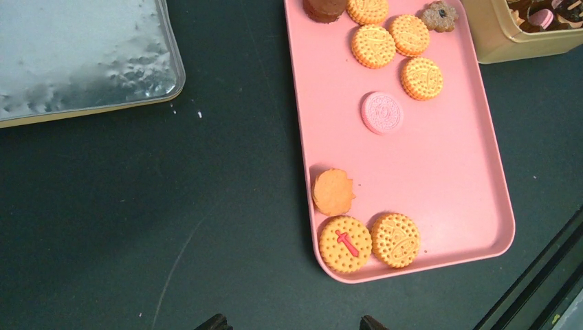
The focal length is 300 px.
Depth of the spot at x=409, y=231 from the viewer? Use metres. 0.273
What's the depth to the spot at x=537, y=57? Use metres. 0.382
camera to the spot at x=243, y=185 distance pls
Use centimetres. 25.6
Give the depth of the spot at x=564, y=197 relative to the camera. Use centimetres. 34.8
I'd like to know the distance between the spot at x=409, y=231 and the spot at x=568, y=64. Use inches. 13.8
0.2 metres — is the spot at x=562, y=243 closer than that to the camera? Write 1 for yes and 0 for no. 0
